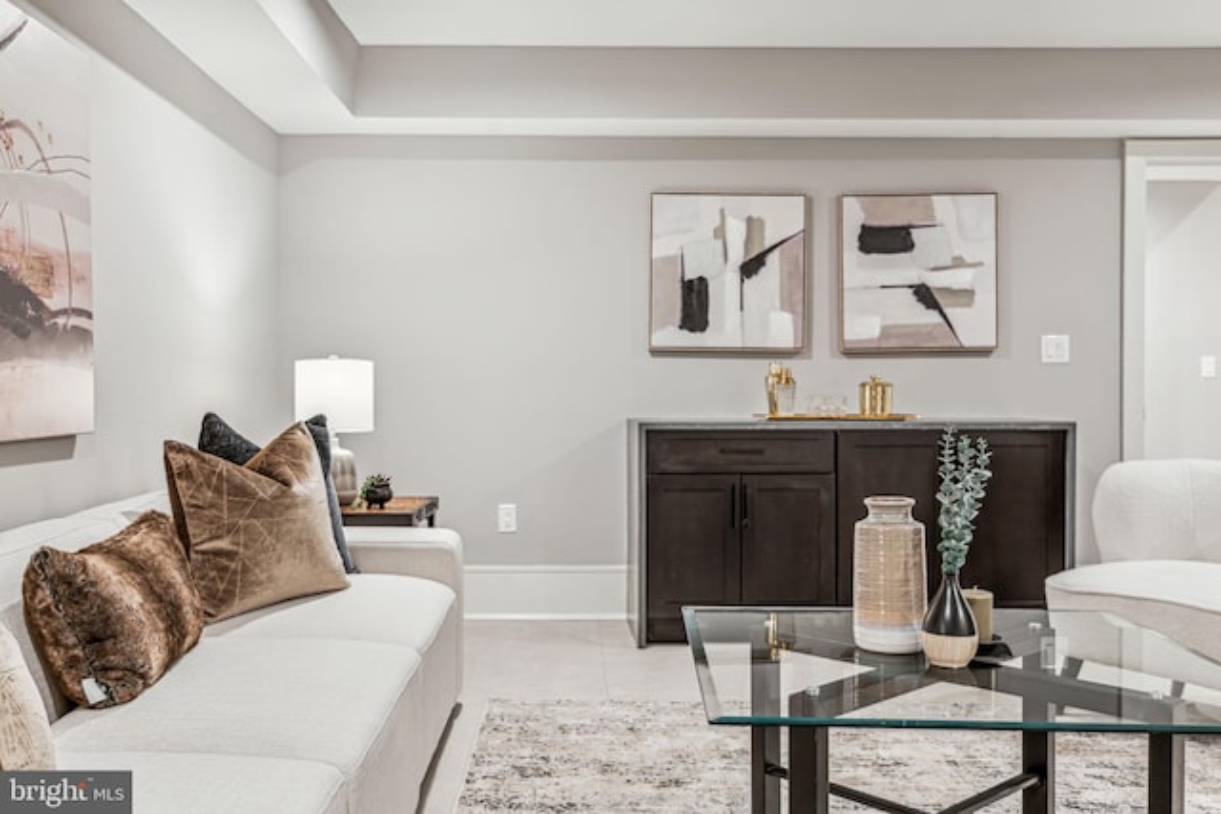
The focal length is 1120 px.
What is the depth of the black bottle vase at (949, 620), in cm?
215.6
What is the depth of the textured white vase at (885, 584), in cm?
225.6
